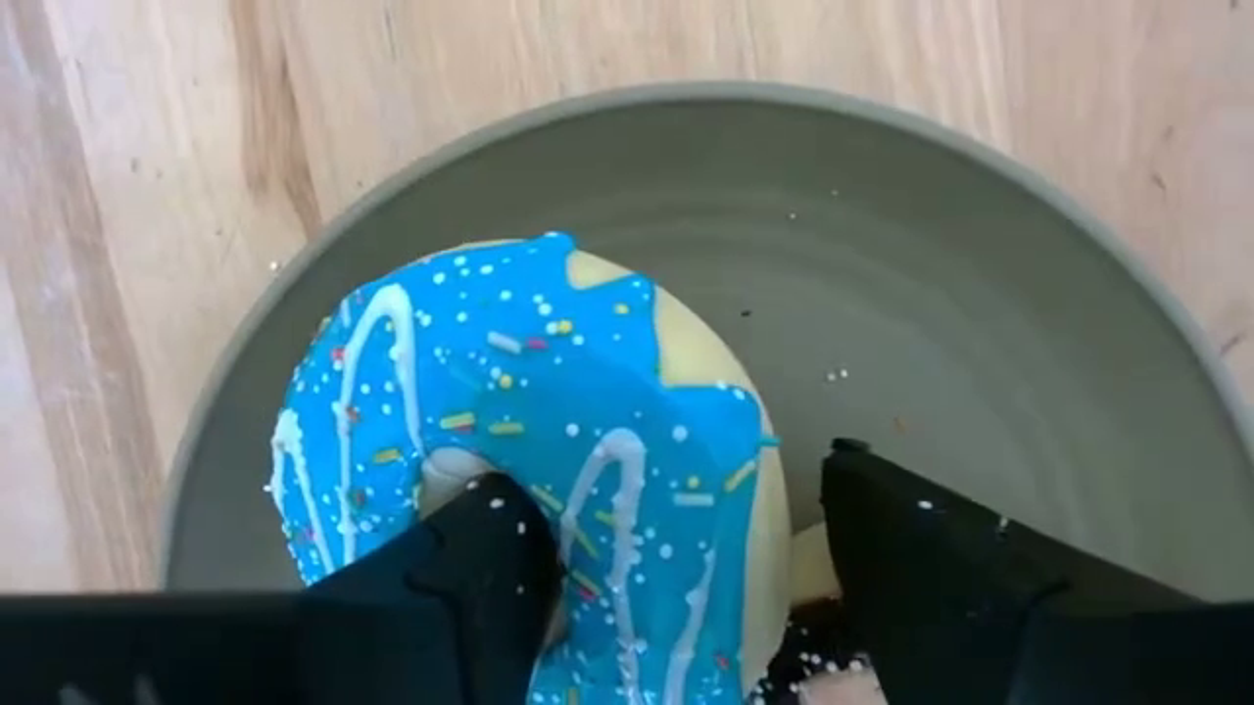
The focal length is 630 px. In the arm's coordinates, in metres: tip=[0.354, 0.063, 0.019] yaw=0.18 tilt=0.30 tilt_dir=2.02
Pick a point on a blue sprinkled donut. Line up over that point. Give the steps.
Blue sprinkled donut: pixel (539, 461)
Where the gripper would land: (691, 463)
Gap right in the image ≈ -0.020 m
Gap up in the image ≈ 0.007 m
Image right, in the arm's axes = (cos(yaw), sin(yaw)) = (cos(0.18), sin(0.18)) = (0.984, 0.179)
Image up, in the arm's axes = (-sin(yaw), cos(yaw)) = (-0.179, 0.984)
Move = gap right × image right + gap up × image up = -0.020 × (0.984, 0.179) + 0.007 × (-0.179, 0.984) = (-0.021, 0.003) m
Goal = tip + move = (0.354, 0.063) + (-0.021, 0.003) = (0.333, 0.066) m
Distance to move = √((-0.021)² + 0.003²) = 0.021 m
Lined up before the move (within 0.02 m)? 0.021 ≥ 0.02, so no
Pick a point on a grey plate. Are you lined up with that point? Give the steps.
Grey plate: pixel (941, 255)
Where the gripper would land: (691, 463)
Gap right in the image ≈ 0.047 m
Gap up in the image ≈ 0.037 m
Image right, in the arm's axes = (cos(yaw), sin(yaw)) = (cos(0.18), sin(0.18)) = (0.984, 0.179)
Image up, in the arm's axes = (-sin(yaw), cos(yaw)) = (-0.179, 0.984)
Move = gap right × image right + gap up × image up = 0.047 × (0.984, 0.179) + 0.037 × (-0.179, 0.984) = (0.040, 0.045) m
Goal = tip + move = (0.354, 0.063) + (0.040, 0.045) = (0.394, 0.108) m
Distance to move = √(0.040² + 0.045²) = 0.060 m
Lined up (within 0.02 m)? 0.060 ≥ 0.02, so no
